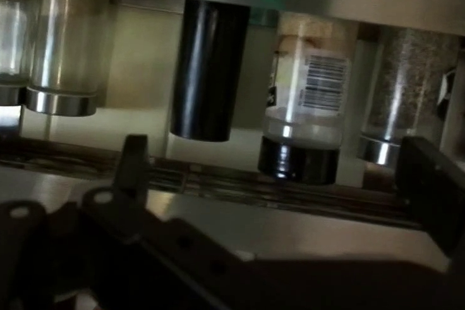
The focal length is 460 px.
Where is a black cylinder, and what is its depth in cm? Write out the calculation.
Pixel: (211, 70)
Edges: (175, 67), (239, 76)
Apparent size = √((239 − 175)² + (76 − 67)²) = 65 px
Physical size ≈ 3.9 cm
Distance from the camera = focal length × physical size ÷ apparent size = 460 × 3.9 ÷ 65 = 27.6 cm
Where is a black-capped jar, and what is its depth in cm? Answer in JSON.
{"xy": [309, 88], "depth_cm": 24.6}
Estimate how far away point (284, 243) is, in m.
0.24
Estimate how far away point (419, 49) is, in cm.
25.8
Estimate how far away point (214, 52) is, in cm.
27.1
